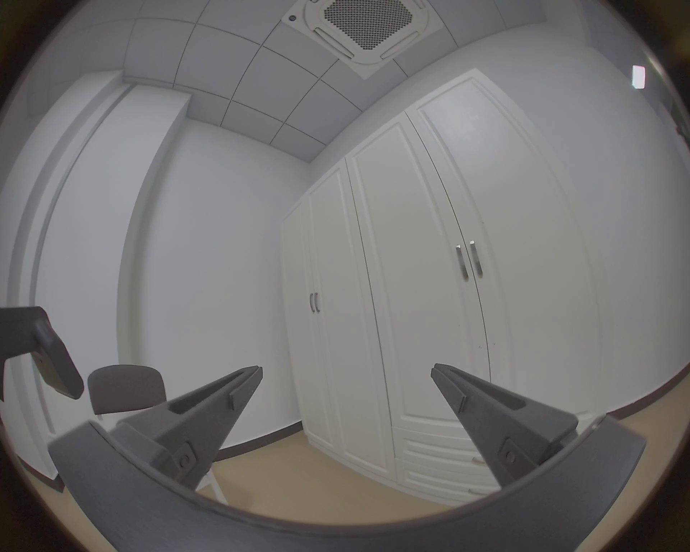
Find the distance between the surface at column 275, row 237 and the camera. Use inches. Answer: It's about 63.5 inches away.
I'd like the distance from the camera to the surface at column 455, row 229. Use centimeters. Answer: The camera is 53.0 centimeters from the surface at column 455, row 229.
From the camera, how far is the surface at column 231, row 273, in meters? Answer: About 1.275 meters from the camera.
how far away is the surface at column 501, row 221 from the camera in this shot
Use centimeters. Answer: Depth: 42.8 centimeters.
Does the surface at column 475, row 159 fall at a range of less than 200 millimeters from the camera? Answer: No.
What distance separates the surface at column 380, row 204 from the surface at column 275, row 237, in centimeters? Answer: They're about 116.9 centimeters apart.
